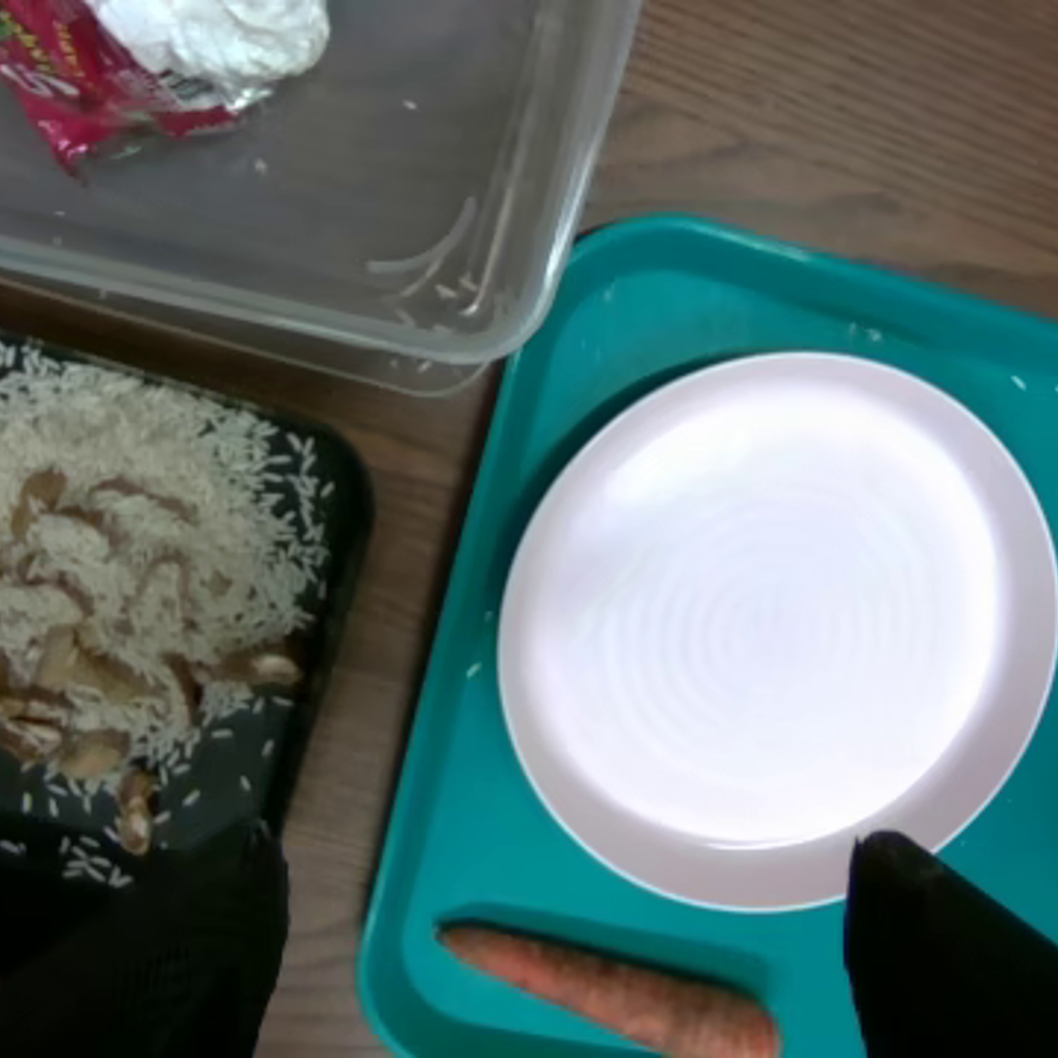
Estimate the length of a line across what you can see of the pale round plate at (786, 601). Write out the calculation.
Real size ≈ 18.6 cm
Edges: (522, 757), (1035, 501)
Apparent size = √((1035 − 522)² + (757 − 501)²) = 573 px
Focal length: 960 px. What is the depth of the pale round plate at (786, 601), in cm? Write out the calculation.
Depth = focal length × real size ÷ apparent size = 960 × 18.6 ÷ 573 = 31.2 cm
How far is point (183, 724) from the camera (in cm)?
30.6
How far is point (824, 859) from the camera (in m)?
0.333
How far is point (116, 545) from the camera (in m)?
0.285
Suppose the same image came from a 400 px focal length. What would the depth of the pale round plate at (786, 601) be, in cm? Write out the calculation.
Depth = focal length × real size ÷ apparent size = 400 × 18.6 ÷ 573 = 13.0 cm
